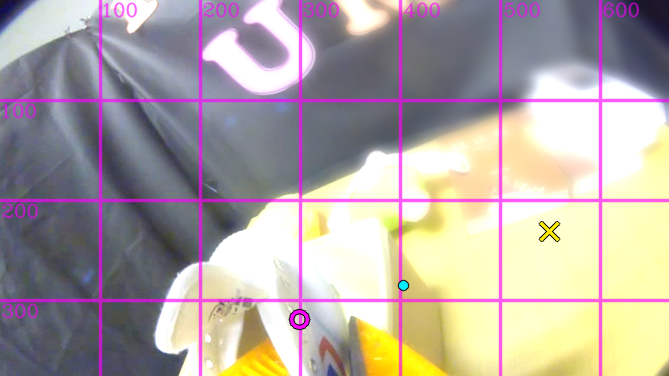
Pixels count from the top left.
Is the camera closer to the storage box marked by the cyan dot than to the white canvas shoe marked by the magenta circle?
no

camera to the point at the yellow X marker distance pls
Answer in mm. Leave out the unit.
266

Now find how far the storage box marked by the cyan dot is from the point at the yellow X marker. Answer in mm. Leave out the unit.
244

